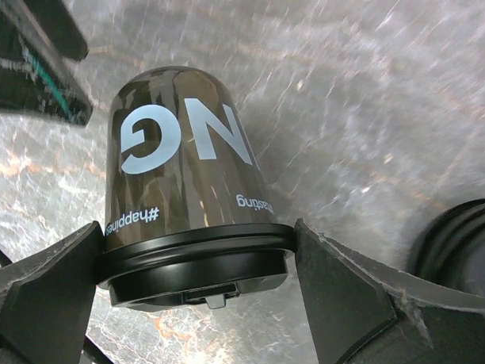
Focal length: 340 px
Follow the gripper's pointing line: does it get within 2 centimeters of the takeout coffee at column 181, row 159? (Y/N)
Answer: N
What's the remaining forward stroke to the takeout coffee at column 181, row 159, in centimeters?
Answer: 1.0 centimeters
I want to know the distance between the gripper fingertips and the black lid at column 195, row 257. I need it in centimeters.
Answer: 3.7 centimeters
